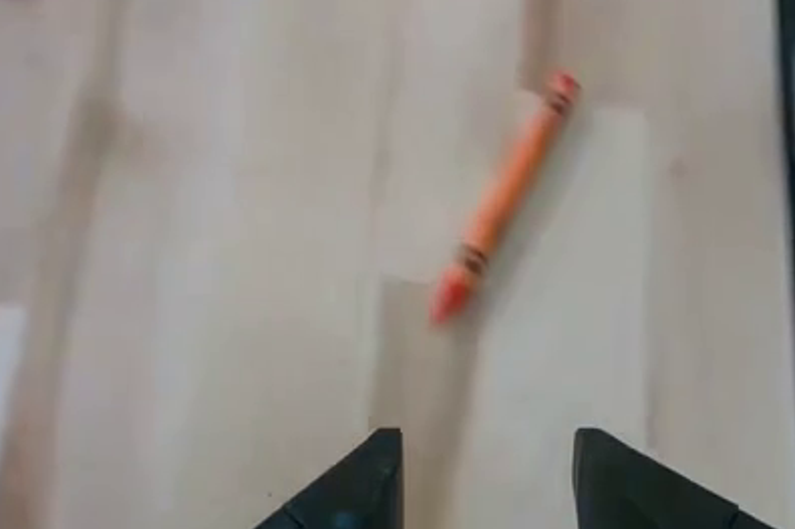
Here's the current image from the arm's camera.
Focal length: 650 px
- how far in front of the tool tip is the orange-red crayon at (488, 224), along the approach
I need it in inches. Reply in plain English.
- Projected onto the approach axis, the distance from the fingertips to the orange-red crayon at (488, 224) comes to 3.9 inches.
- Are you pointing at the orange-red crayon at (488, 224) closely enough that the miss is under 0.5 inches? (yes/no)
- no
